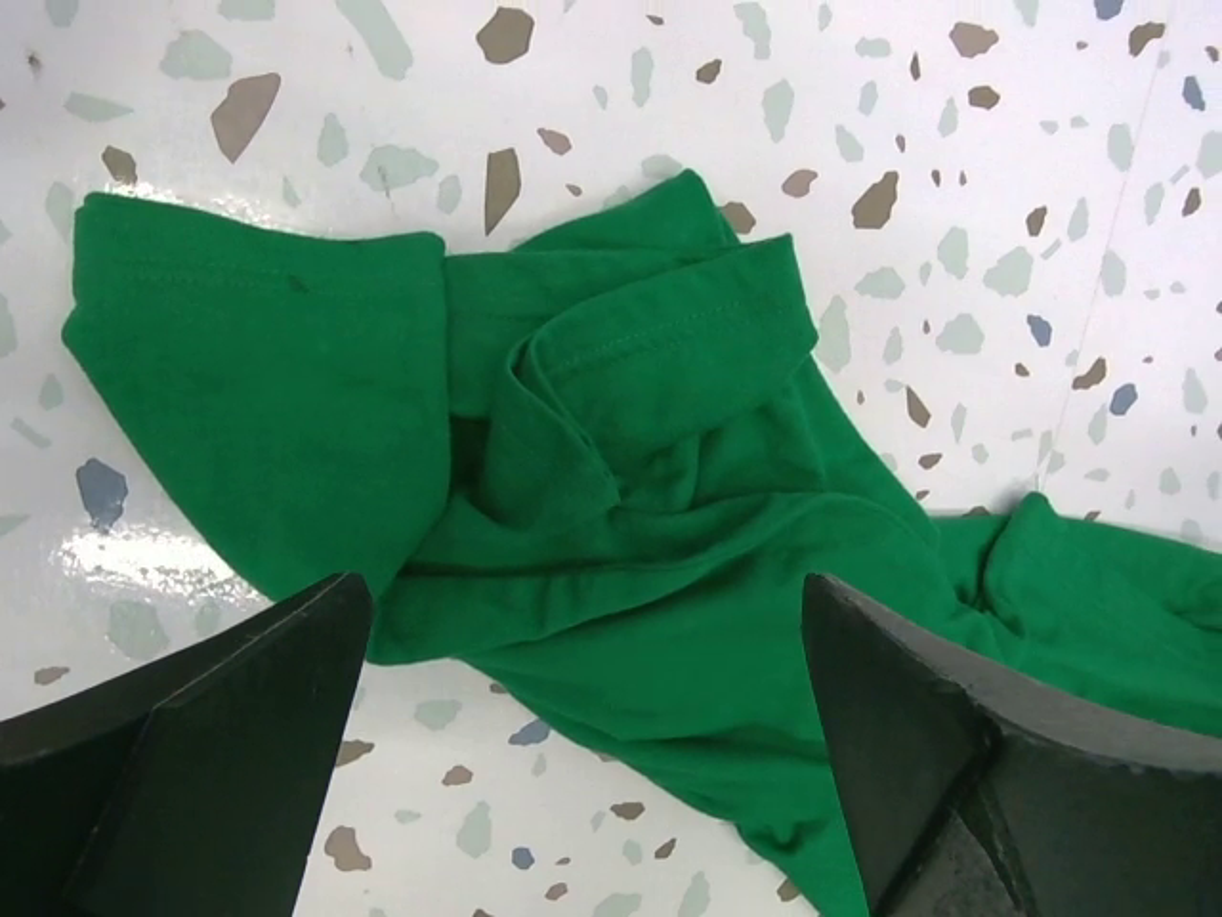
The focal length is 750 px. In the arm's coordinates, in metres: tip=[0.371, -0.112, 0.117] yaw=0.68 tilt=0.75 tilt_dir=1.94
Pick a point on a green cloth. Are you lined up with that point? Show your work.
Green cloth: at (579, 449)
Spot straight below the gripper: (537, 531)
Error right in the image ≈ 0.011 m
Error up in the image ≈ 0.021 m
Image right, in the arm's axes = (cos(yaw), sin(yaw)) = (cos(0.68), sin(0.68)) = (0.778, 0.629)
Image up, in the arm's axes = (-sin(yaw), cos(yaw)) = (-0.629, 0.778)
Move = error right × image right + error up × image up = 0.011 × (0.778, 0.629) + 0.021 × (-0.629, 0.778) = (-0.005, 0.023) m
Goal = tip + move = (0.371, -0.112) + (-0.005, 0.023) = (0.366, -0.089) m
Distance to move = √((-0.005)² + 0.023²) = 0.024 m
Lined up (within 0.02 m)? 0.024 ≥ 0.02, so no
